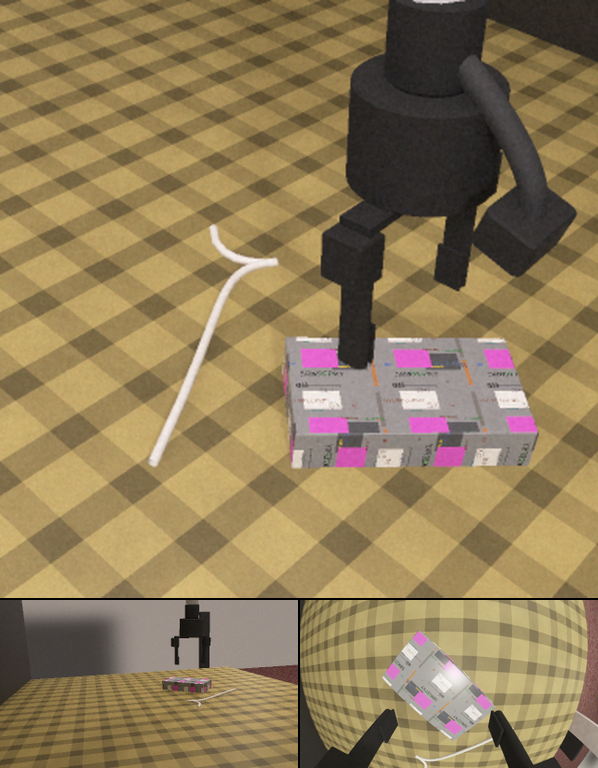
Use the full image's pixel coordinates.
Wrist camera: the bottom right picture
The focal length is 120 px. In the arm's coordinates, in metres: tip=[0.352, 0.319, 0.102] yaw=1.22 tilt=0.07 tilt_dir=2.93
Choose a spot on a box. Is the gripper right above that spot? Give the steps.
Box: pixel (437, 688)
Where the gripper would land: (445, 696)
Offset right in the image ~ -0.011 m
Offset up in the image ~ 0.012 m
Image right, in the arm's axes = (cos(yaw), sin(yaw)) = (cos(1.22), sin(1.22)) = (0.344, 0.939)
Image up, in the arm's axes = (-sin(yaw), cos(yaw)) = (-0.939, 0.344)
Move = offset right * image right + offset up * image up = -0.011 * (0.344, 0.939) + 0.012 * (-0.939, 0.344) = (-0.015, -0.006) m
Target = tip + move = (0.352, 0.319) + (-0.015, -0.006) = (0.337, 0.313) m
Distance to move = sqrt((-0.015)**2 + (-0.006)**2) = 0.016 m
Lined up (within 0.02 m)? 0.016 < 0.02, so yes
